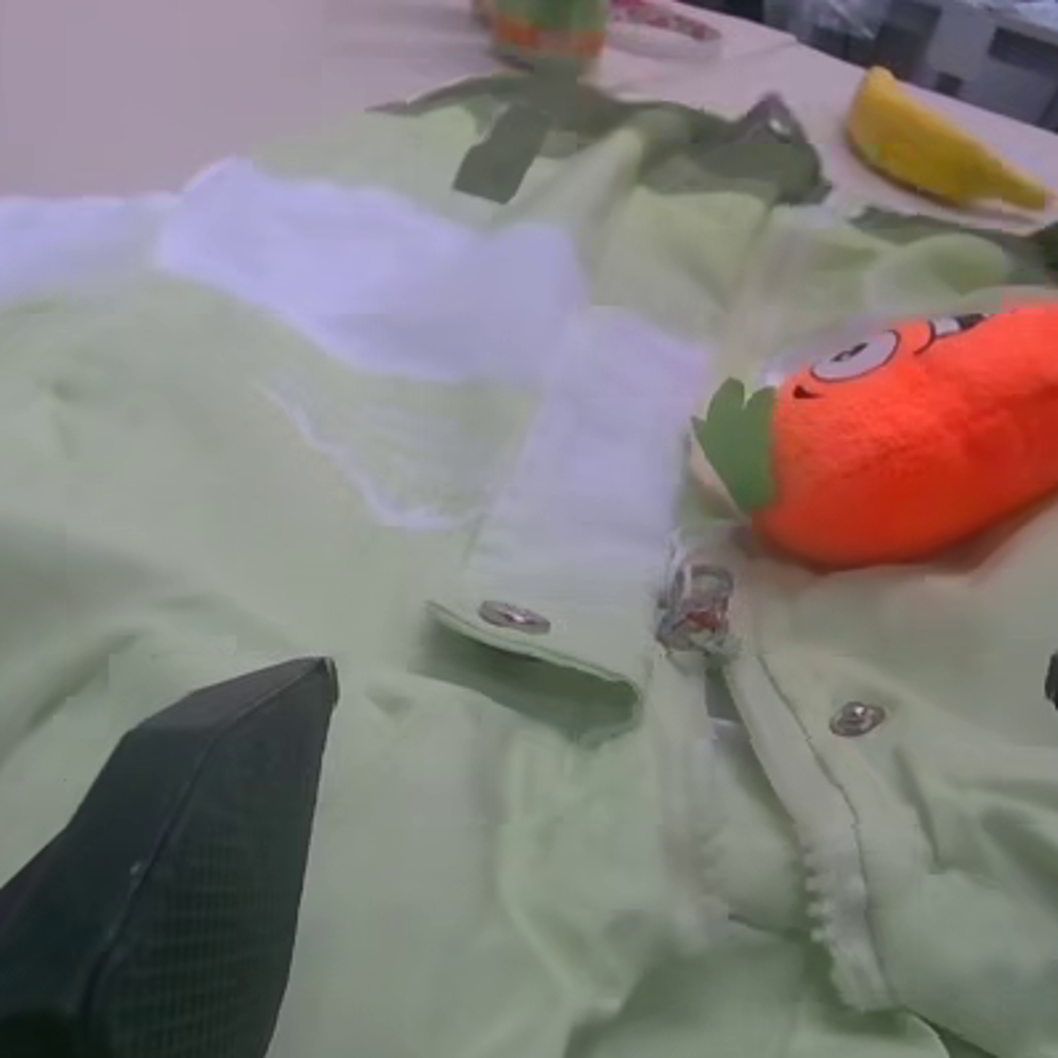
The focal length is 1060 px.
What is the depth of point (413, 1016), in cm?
11.8
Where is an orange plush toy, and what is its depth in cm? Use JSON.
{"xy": [929, 431], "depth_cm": 21.1}
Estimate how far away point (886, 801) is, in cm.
16.1
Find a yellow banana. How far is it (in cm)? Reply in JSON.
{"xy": [899, 134], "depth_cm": 50.7}
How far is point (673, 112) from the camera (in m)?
0.42
